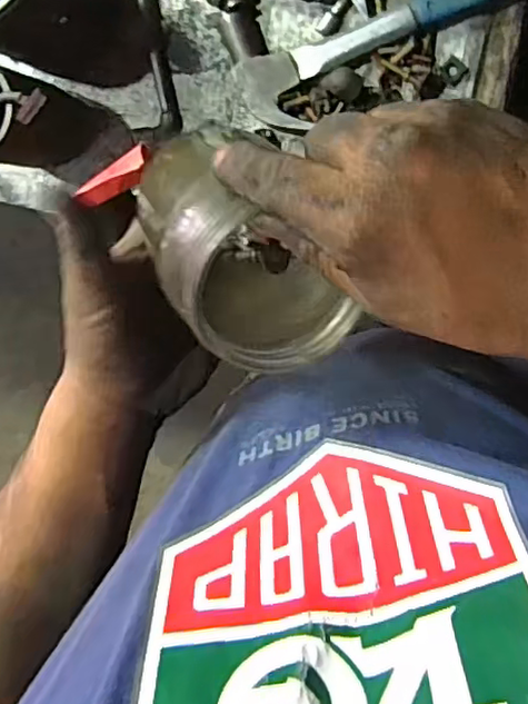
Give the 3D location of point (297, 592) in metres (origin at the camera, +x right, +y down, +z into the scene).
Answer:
(0.015, 0.093, 0.282)

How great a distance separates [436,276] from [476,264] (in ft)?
0.046

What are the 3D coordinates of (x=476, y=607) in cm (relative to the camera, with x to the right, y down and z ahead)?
(7.8, 9.0, 24.7)

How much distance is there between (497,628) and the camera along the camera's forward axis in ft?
0.775

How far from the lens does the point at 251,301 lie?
0.402 m

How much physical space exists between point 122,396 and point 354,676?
7.86 inches

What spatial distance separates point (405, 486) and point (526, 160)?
0.157 m

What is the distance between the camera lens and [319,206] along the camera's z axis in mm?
215

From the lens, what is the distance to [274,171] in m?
0.235

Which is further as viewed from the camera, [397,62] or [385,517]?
[397,62]

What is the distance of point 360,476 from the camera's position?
0.313 m

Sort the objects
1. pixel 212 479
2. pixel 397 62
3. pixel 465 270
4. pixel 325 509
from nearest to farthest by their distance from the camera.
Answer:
pixel 465 270, pixel 325 509, pixel 212 479, pixel 397 62

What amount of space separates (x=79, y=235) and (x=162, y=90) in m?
0.281

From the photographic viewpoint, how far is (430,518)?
0.291 m

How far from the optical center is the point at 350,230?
20.7 centimetres

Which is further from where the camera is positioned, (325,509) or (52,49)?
(52,49)

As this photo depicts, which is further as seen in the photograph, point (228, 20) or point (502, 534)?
point (228, 20)

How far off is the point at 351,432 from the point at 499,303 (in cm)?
13.6

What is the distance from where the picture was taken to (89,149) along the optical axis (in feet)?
1.956

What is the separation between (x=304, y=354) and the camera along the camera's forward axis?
0.972 feet

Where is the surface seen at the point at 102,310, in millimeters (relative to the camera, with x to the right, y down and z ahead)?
(-83, -24, 359)

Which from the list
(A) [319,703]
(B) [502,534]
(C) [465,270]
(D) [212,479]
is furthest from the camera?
(D) [212,479]

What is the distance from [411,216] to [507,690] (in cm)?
15.2
